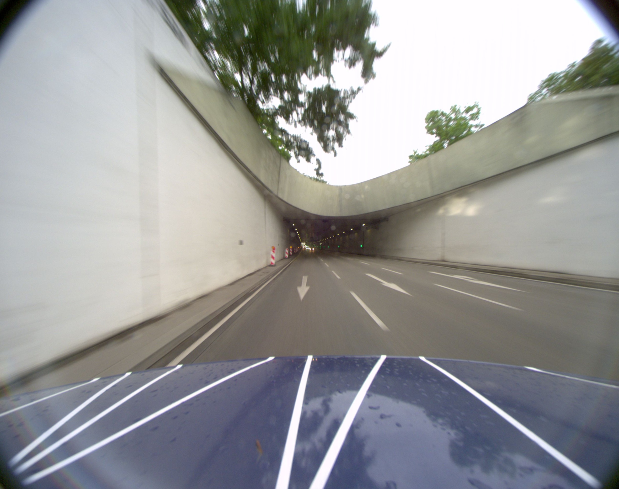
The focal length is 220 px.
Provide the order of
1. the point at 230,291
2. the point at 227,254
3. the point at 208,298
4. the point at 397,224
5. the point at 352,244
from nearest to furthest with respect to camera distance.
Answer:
the point at 208,298 < the point at 230,291 < the point at 227,254 < the point at 397,224 < the point at 352,244

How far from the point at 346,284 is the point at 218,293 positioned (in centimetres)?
503

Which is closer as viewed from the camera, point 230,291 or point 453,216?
point 230,291

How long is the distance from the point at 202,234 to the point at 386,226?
24571mm

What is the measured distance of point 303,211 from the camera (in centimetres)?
2178

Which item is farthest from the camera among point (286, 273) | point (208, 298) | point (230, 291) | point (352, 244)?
point (352, 244)

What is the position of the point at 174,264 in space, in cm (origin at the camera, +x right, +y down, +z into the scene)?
(-313, 39, 500)

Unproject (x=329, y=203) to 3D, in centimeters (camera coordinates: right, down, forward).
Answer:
(223, -502, 2534)

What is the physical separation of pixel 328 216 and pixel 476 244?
15508mm

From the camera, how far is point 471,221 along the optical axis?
13379 mm

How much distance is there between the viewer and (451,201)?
15185mm

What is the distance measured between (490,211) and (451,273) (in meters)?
4.05

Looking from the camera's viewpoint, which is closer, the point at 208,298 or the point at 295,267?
the point at 208,298

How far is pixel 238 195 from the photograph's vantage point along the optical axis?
9608mm

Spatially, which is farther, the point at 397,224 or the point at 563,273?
the point at 397,224

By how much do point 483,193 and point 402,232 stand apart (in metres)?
10.5

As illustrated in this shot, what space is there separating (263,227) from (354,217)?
47.5ft

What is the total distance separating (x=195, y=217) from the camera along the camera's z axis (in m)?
5.91

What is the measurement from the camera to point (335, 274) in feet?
40.2

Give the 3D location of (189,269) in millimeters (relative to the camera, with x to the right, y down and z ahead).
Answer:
(-3137, 590, 5616)

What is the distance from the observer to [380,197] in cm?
2158

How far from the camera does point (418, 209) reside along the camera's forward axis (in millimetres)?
19679

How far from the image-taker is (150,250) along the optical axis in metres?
4.24
